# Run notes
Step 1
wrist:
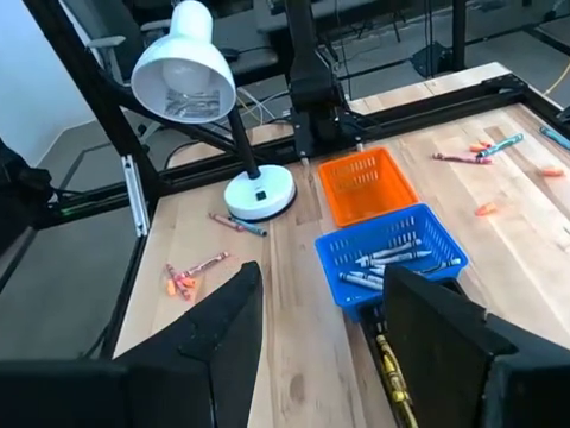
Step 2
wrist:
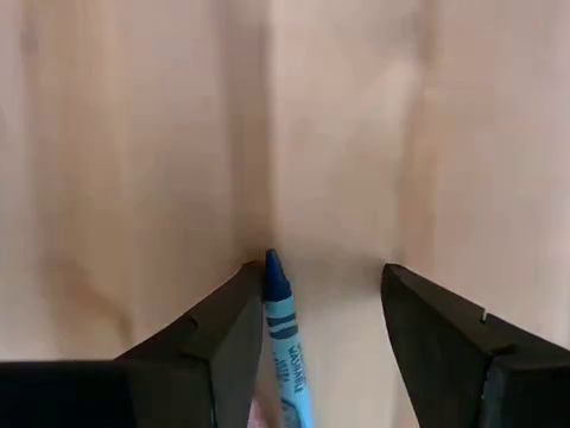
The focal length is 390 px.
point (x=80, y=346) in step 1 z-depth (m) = 1.629
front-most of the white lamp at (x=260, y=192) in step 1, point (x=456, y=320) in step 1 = point (x=456, y=320) in step 1
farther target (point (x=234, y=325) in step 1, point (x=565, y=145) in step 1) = point (x=565, y=145) in step 1
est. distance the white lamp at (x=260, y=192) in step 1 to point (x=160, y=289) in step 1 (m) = 0.224
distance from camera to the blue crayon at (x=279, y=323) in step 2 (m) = 0.107
